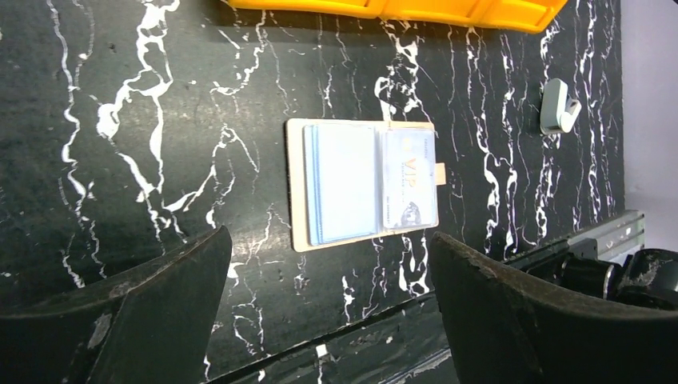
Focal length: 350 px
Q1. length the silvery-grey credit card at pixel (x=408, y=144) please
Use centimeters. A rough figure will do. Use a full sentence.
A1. The estimated length of the silvery-grey credit card at pixel (x=408, y=144) is 9 cm.

